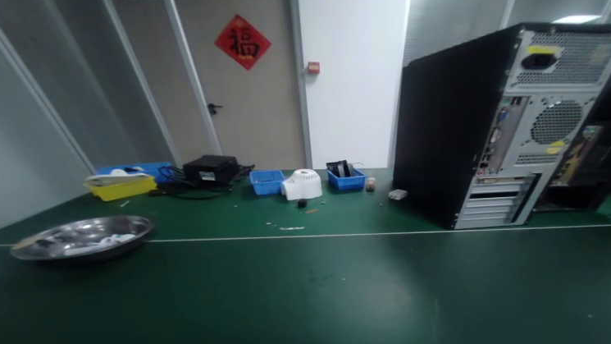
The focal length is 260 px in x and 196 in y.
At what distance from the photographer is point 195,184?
88.9cm

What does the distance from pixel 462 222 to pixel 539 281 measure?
198 mm

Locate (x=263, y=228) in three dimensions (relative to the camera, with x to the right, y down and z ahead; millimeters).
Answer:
(-92, 162, 558)

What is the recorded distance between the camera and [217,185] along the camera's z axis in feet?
2.901

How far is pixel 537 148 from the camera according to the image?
426mm

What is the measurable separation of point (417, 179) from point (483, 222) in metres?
0.291

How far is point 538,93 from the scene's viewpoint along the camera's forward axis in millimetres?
393

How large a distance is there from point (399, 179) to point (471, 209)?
1.154 feet

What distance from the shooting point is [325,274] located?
37.2 cm

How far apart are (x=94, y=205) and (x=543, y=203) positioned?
3.925 ft

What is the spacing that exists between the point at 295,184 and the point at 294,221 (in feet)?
0.589

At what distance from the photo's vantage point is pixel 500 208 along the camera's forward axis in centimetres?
47.4

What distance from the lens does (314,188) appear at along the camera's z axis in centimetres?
74.1

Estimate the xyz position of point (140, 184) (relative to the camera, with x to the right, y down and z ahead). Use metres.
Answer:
(-0.482, 0.059, 0.850)

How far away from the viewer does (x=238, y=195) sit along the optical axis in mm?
806

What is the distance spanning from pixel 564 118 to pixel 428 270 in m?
0.389

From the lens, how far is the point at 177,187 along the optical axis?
872 mm

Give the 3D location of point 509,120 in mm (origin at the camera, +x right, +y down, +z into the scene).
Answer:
(319, -107, 407)
